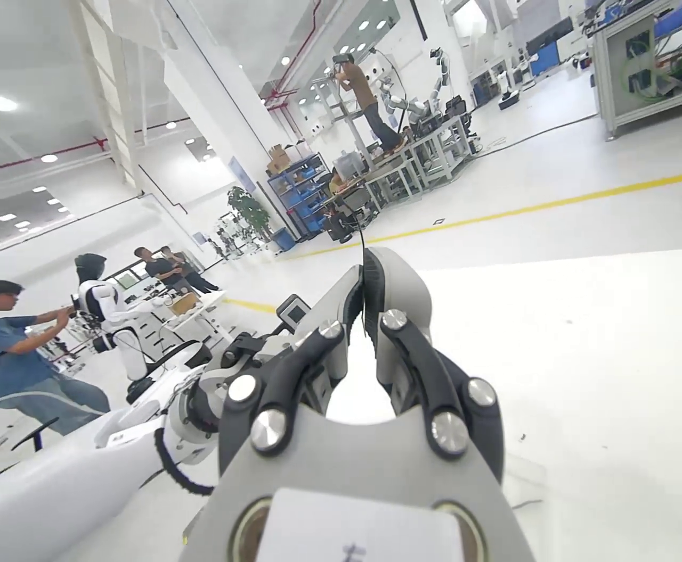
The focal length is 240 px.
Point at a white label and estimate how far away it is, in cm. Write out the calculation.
Pixel: (309, 526)
Edge pixels: (266, 525), (457, 525)
Apparent size = 457 - 266 = 191 px
Physical size ≈ 3.7 cm
Depth = focal length * physical size / apparent size = 240 * 3.7 / 191 = 4.6 cm
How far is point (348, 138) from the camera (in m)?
4.82
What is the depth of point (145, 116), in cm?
518.3
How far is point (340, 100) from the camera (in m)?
3.83
